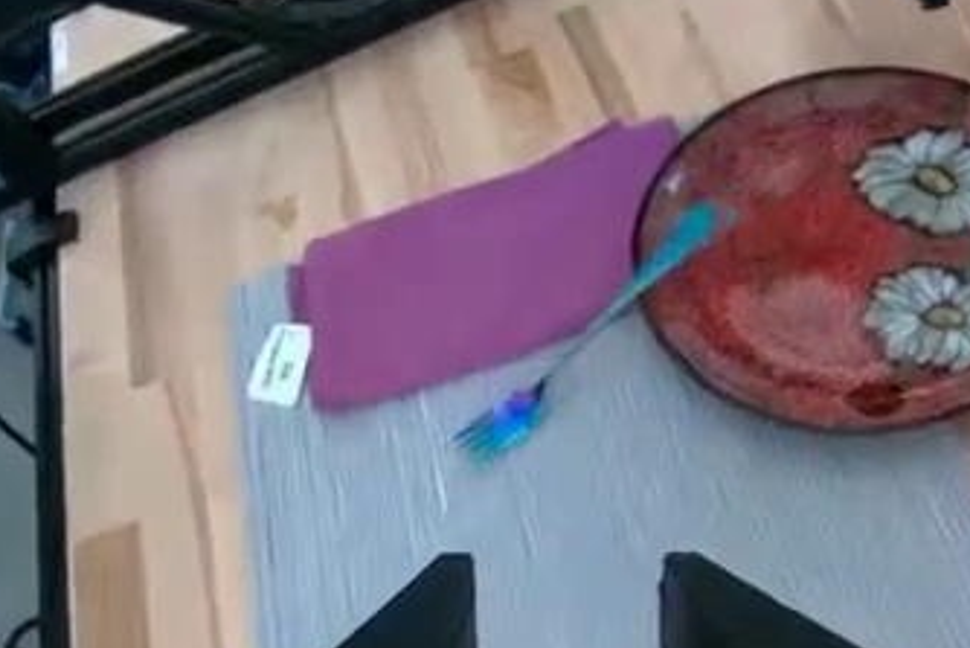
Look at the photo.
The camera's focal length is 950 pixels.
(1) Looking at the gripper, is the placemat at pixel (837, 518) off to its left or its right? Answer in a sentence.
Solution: In this image, the placemat at pixel (837, 518) sits on the gripper's right.
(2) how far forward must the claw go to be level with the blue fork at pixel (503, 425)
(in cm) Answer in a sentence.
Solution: The remaining forward travel before the fingers are even with the blue fork is 37.6 cm.
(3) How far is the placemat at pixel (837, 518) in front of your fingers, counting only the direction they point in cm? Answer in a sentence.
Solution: Measured along the approach axis, the fingertips are short of the placemat at pixel (837, 518) by 29.7 cm.
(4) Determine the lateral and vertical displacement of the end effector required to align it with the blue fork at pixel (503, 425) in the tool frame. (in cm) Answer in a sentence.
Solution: To line the gripper up with the blue fork at pixel (503, 425) in its own frame, it should move 0.1 cm to the left and 11.4 cm down.
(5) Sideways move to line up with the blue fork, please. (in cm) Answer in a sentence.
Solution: I need to move sideways to line up with the blue fork, and the move is 0.1 cm to the left.
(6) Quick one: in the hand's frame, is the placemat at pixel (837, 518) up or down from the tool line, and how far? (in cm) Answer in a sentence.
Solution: The TCP, moving up or down in the end effector's frame to center on the placemat at pixel (837, 518), needs to go 13.0 cm down.
